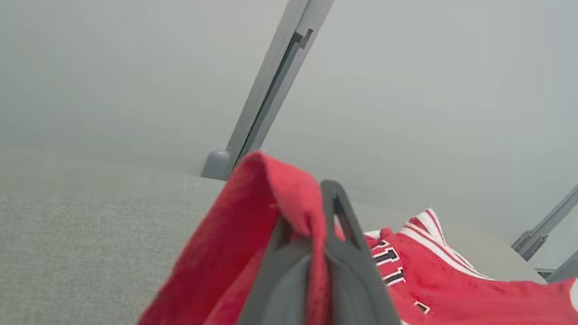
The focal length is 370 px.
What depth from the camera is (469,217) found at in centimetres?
101.0

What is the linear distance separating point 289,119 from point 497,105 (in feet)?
1.538

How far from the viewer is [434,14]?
0.627 m

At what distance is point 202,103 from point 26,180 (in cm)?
35.2

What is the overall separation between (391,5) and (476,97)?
0.304m

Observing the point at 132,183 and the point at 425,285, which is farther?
the point at 132,183

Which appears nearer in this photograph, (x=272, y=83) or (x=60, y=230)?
(x=60, y=230)

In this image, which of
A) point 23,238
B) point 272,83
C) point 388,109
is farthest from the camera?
point 388,109

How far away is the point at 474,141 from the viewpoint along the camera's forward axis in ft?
2.740

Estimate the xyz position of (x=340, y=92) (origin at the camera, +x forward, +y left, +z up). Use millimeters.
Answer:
(679, -94, 129)

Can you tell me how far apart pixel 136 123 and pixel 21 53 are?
0.172m

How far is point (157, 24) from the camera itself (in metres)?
0.542

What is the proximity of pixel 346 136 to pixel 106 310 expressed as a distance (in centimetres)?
57.8

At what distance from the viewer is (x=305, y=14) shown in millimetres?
584

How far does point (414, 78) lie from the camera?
2.289 ft

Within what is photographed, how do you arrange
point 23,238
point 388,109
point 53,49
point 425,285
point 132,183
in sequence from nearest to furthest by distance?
point 23,238, point 425,285, point 132,183, point 53,49, point 388,109

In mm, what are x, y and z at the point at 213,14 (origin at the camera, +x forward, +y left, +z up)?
(552, 108, 215)

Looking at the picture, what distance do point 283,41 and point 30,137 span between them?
41.3 centimetres

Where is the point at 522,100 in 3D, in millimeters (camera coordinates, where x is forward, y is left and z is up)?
(791, -525, 142)

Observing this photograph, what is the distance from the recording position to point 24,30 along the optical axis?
1.672 ft

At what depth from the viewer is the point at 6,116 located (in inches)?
22.42

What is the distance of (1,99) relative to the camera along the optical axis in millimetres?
555

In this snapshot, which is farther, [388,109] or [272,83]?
[388,109]
